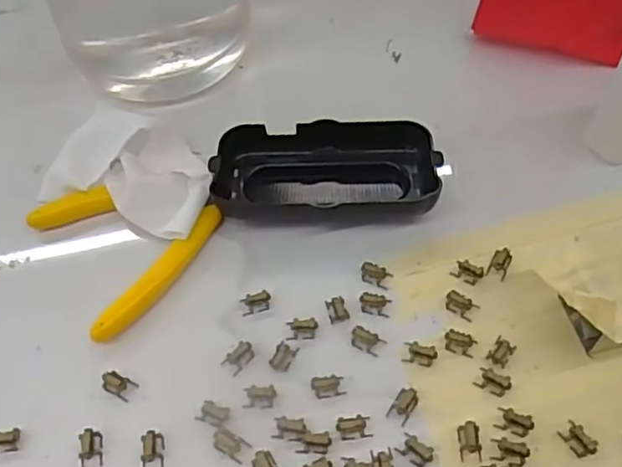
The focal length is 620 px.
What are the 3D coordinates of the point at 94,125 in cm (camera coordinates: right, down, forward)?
(-12.1, -6.0, 34.6)

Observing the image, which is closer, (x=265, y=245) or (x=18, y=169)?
(x=265, y=245)

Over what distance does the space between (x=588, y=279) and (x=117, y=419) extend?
20.6cm

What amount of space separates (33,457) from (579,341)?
9.37 inches

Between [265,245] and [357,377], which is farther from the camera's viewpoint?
[265,245]

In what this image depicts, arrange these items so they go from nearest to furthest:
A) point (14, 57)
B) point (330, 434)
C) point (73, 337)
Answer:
point (330, 434), point (73, 337), point (14, 57)

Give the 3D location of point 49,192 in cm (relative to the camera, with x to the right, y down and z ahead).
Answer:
(-13.8, -2.2, 32.7)

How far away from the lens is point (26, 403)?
270 mm

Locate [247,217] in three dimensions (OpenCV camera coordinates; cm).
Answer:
(-3.2, -0.8, 31.2)

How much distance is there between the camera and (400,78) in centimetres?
37.4

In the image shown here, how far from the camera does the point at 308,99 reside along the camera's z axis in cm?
37.3

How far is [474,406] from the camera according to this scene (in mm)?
258

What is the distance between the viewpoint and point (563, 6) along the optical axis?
0.334 meters

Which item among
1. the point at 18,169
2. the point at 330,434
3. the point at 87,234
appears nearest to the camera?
the point at 330,434

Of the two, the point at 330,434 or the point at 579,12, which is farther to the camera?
the point at 579,12

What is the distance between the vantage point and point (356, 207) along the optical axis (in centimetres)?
31.1

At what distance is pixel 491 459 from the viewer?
24.5 cm

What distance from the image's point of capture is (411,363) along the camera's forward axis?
26.9 cm

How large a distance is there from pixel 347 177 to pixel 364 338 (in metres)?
0.093

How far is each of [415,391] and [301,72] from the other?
0.214m

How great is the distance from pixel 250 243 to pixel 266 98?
0.356 ft

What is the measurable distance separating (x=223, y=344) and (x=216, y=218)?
2.58 inches

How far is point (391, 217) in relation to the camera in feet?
1.020
